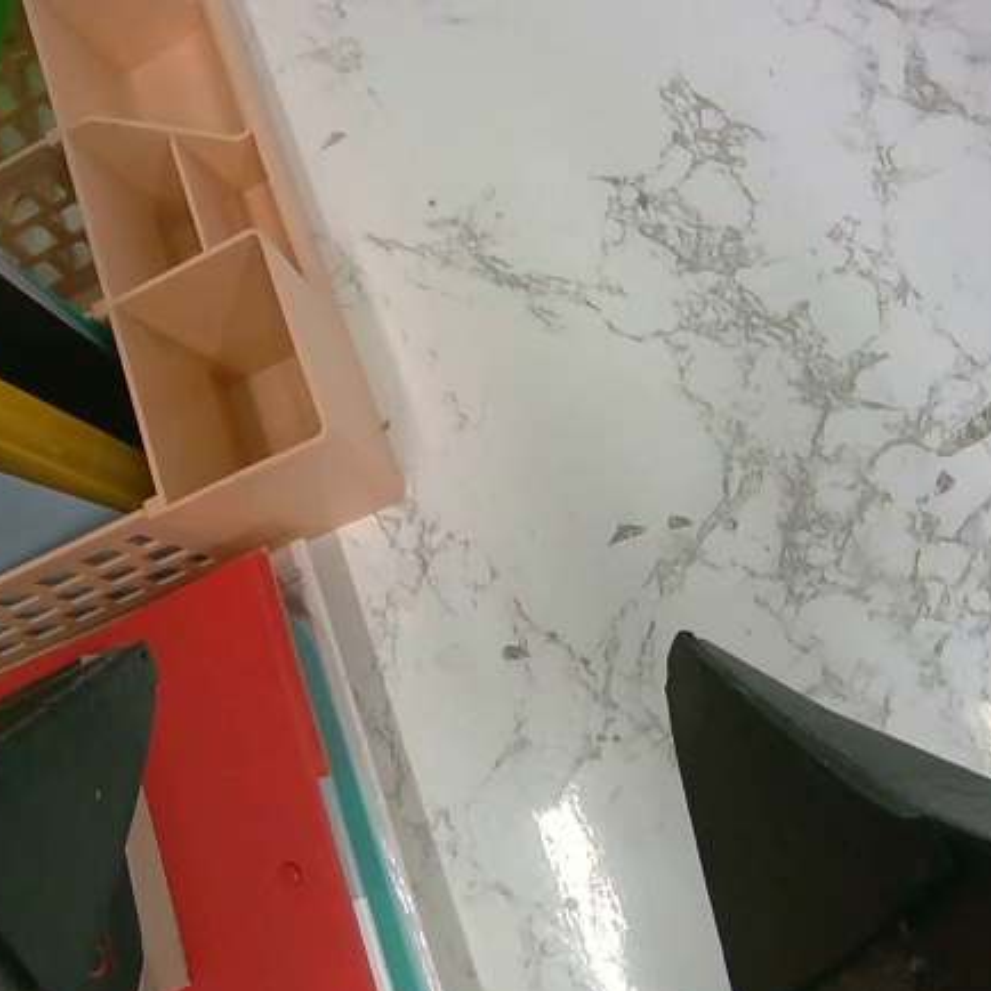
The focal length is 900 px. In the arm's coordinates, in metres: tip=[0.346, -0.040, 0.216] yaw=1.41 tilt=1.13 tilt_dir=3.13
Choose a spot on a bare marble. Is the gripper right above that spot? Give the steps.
Bare marble: pixel (740, 297)
Going straight down, the gripper lands at: (576, 716)
Error right in the image: about 0.073 m
Error up in the image: about 0.158 m
Image right, in the arm's axes = (cos(yaw), sin(yaw)) = (cos(1.41), sin(1.41)) = (0.160, 0.987)
Image up, in the arm's axes = (-sin(yaw), cos(yaw)) = (-0.987, 0.160)
Move = error right * image right + error up * image up = 0.073 * (0.160, 0.987) + 0.158 * (-0.987, 0.160) = (-0.144, 0.097) m
Goal = tip + move = (0.346, -0.040) + (-0.144, 0.097) = (0.202, 0.057) m
Length of the move = sqrt((-0.144)^2 + 0.097^2) = 0.174 m
Lined up (within 0.02 m)? 0.174 >= 0.02, so no
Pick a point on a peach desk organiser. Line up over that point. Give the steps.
Peach desk organiser: pixel (158, 204)
Going straight down, the gripper lands at: (576, 716)
Error right in the image: about -0.165 m
Error up in the image: about 0.222 m
Image right, in the arm's axes = (cos(yaw), sin(yaw)) = (cos(1.41), sin(1.41)) = (0.160, 0.987)
Image up, in the arm's axes = (-sin(yaw), cos(yaw)) = (-0.987, 0.160)
Move = error right * image right + error up * image up = -0.165 * (0.160, 0.987) + 0.222 * (-0.987, 0.160) = (-0.246, -0.127) m
Goal = tip + move = (0.346, -0.040) + (-0.246, -0.127) = (0.100, -0.167) m
Length of the move = sqrt((-0.246)^2 + (-0.127)^2) = 0.277 m
Already lined up (within 0.02 m)? 0.277 >= 0.02, so no
